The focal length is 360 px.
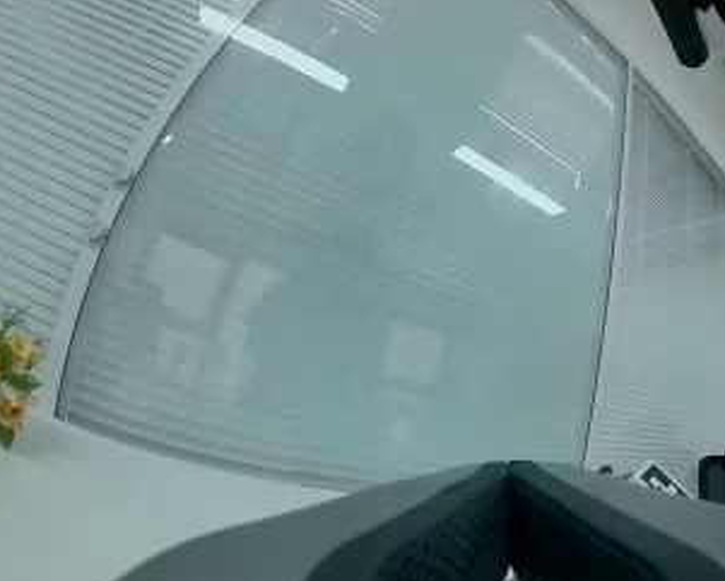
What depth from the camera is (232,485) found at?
21.08 inches

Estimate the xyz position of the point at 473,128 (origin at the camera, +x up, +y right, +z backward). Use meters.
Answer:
(0.379, 0.235, -0.777)

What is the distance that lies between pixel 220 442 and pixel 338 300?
0.304m

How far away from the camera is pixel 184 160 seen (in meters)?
0.620

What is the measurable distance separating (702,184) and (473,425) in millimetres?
1535

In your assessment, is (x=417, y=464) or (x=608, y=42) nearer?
(x=417, y=464)

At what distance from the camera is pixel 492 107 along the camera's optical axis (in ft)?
2.623

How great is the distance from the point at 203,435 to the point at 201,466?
48 millimetres

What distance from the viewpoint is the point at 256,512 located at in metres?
0.510

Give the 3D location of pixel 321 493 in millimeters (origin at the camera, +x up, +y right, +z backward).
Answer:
(-334, -86, -599)

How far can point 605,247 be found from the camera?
0.856 metres

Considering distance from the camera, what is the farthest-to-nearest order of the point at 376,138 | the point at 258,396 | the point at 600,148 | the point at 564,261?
the point at 600,148 > the point at 564,261 > the point at 376,138 > the point at 258,396

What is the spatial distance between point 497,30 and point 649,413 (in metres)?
1.242

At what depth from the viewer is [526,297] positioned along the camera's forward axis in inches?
30.36

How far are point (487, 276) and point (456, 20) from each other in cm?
67.6

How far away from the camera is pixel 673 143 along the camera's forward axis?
105.9cm

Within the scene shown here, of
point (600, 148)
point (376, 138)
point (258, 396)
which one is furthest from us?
point (600, 148)

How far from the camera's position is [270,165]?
0.659 meters

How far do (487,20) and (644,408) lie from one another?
1243 millimetres

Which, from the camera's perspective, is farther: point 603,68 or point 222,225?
point 603,68

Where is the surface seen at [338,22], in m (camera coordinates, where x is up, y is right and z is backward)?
(0.564, -0.092, -0.712)

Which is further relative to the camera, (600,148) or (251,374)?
(600,148)

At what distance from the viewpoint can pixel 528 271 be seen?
2.554ft
